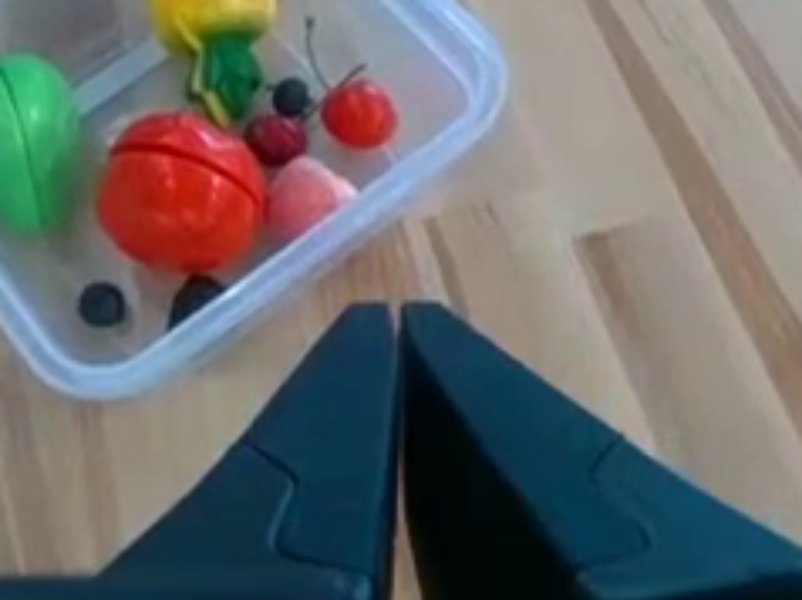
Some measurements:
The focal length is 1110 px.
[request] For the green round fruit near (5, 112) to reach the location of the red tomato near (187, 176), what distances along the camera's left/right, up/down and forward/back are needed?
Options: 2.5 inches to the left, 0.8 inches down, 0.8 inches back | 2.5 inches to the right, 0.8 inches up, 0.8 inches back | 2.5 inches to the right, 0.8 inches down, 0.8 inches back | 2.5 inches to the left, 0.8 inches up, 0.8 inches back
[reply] 2.5 inches to the right, 0.8 inches down, 0.8 inches back
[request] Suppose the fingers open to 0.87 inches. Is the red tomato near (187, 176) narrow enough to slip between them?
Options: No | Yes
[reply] No
